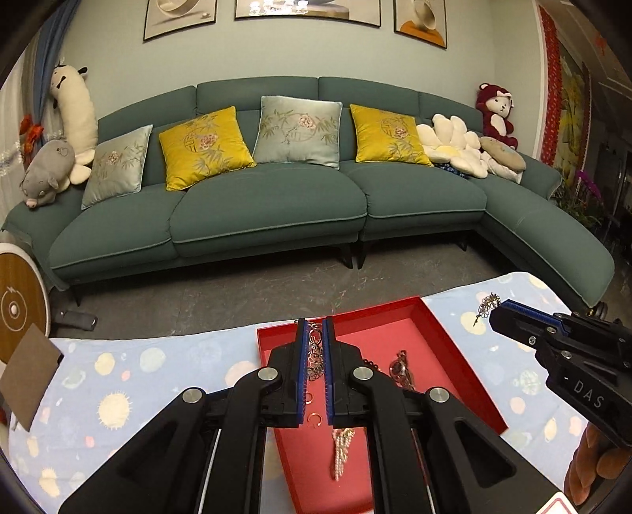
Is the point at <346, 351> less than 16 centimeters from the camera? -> Yes
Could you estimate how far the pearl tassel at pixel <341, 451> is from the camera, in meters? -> 0.203 meters
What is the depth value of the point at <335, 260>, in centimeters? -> 113.9 centimeters
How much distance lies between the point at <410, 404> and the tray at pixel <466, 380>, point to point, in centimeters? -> 25.8 centimeters
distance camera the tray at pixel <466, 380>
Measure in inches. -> 9.6 inches
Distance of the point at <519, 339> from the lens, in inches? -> 4.0 inches
